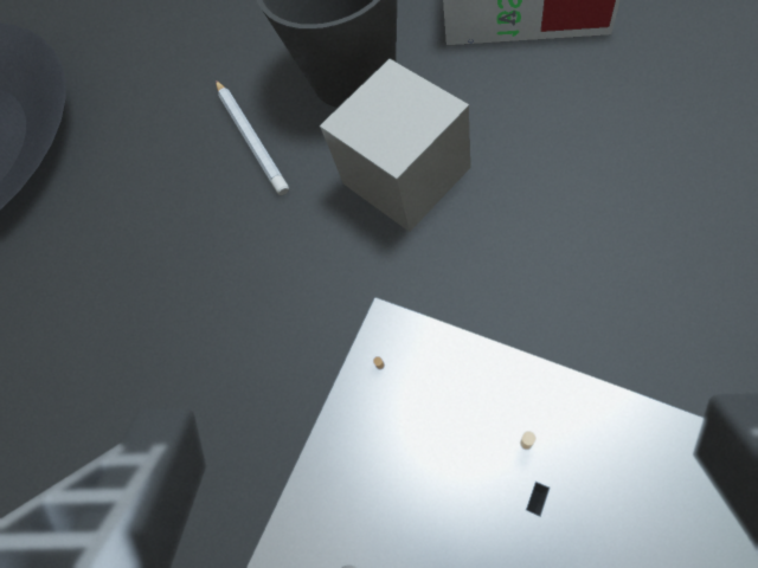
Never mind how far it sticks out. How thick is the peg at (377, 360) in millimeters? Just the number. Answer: 5
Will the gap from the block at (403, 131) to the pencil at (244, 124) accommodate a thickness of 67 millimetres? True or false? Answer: False.
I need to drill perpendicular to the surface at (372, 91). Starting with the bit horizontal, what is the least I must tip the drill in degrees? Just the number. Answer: 90
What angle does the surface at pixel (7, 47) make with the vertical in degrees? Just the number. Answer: 62
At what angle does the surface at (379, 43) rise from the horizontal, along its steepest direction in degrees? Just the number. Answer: 81
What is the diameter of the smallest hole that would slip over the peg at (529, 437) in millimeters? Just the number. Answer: 6
